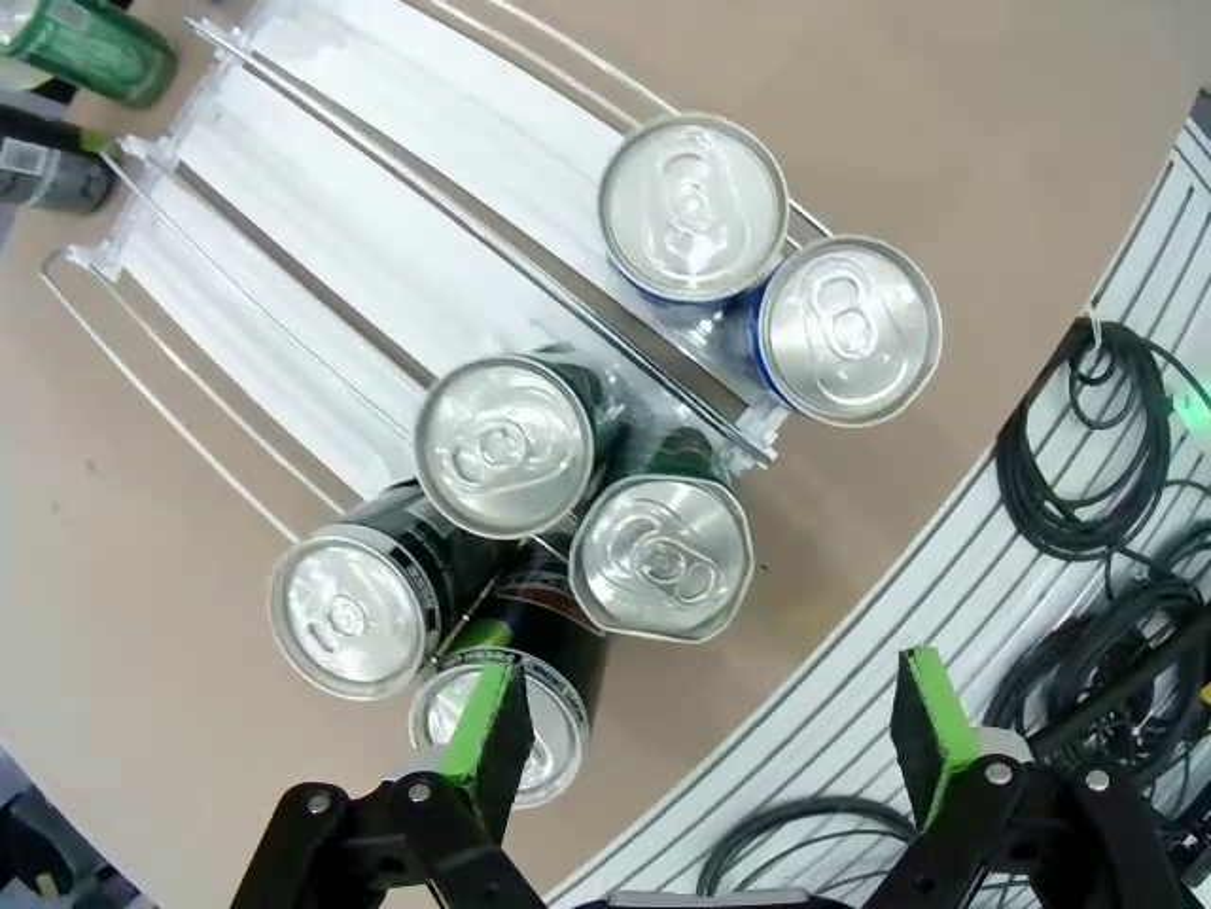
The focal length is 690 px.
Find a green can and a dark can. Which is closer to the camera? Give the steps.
Green can: at (86, 42), depth ≈ 23.6 cm
Dark can: at (371, 591), depth ≈ 19.1 cm
Depths: 19.1 < 23.6
Closer: dark can
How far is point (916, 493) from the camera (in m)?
0.317
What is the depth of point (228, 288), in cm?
32.6
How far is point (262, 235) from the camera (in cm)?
32.0
